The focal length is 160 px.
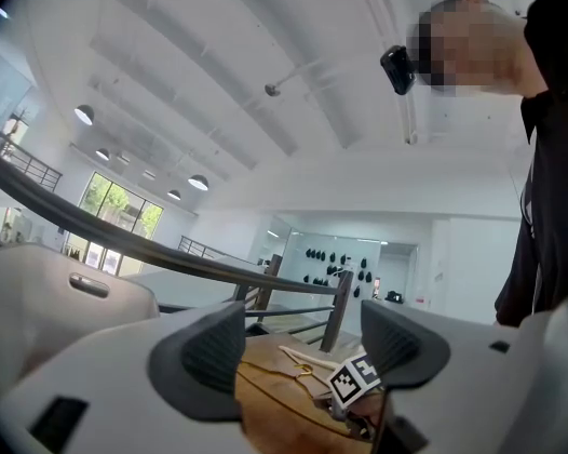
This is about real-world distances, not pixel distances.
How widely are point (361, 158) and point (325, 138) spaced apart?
0.870 meters

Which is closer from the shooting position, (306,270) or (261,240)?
(261,240)

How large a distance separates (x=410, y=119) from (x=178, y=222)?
7589 millimetres

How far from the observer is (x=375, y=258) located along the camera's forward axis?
11.430 ft

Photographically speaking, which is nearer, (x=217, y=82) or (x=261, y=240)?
(x=217, y=82)

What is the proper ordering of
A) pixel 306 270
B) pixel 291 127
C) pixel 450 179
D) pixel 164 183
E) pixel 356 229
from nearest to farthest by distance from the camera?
1. pixel 450 179
2. pixel 291 127
3. pixel 356 229
4. pixel 306 270
5. pixel 164 183

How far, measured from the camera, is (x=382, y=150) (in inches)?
89.29

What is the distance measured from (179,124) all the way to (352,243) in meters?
5.510

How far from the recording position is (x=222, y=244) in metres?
4.495

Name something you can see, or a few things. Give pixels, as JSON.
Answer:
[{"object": "table", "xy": [292, 423]}]

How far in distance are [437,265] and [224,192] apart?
586.1 centimetres

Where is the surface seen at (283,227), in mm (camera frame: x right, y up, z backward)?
(-20, -17, -4965)

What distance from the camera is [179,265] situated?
0.575 meters

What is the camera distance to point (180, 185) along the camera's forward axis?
5.916 metres

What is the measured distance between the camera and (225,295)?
85.88 inches

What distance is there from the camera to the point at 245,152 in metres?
4.226

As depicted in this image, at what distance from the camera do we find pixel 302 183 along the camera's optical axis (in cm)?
313.8

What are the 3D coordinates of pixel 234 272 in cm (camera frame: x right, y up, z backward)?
(-23.8, -22.0, -76.1)
